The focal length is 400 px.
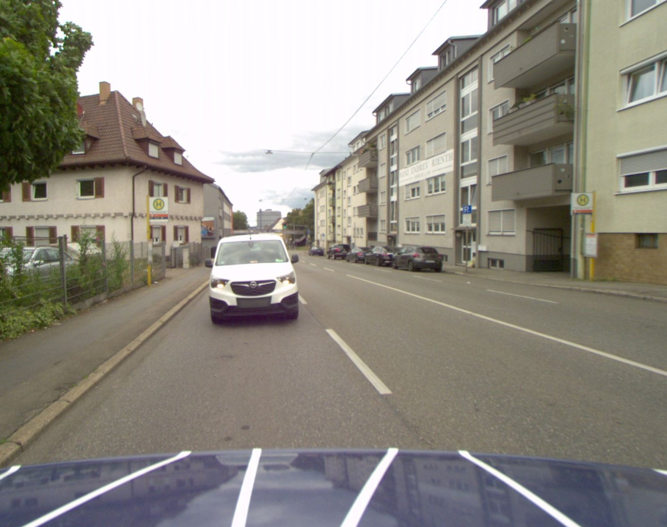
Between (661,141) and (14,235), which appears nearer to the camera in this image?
(661,141)

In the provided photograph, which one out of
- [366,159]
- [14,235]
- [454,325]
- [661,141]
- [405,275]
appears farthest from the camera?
[366,159]

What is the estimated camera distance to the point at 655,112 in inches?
584

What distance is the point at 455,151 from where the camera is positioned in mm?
27137

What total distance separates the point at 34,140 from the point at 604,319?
11.2 meters

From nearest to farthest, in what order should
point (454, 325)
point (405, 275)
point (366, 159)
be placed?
1. point (454, 325)
2. point (405, 275)
3. point (366, 159)

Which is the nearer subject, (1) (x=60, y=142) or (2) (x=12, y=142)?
(2) (x=12, y=142)

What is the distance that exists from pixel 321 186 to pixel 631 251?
205 feet

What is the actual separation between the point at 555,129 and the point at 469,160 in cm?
874

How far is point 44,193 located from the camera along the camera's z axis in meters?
24.7

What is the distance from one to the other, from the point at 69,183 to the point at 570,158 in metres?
26.4

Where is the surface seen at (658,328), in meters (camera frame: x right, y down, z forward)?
(5.91, 1.20, 8.99)

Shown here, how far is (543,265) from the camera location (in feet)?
69.7

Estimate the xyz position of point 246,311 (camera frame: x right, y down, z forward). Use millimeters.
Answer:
(-1688, 886, 7320)

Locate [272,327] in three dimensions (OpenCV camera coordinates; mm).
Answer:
(-1332, 1298, 8185)

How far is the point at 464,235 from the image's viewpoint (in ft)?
89.5

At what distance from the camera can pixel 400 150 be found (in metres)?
36.3

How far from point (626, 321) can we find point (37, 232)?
28.7m

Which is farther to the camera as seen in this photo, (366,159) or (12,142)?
(366,159)

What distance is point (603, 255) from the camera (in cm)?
1698

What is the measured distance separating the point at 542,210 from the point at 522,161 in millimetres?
2628

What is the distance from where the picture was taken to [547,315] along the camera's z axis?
10.2 metres

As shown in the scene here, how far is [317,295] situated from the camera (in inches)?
507
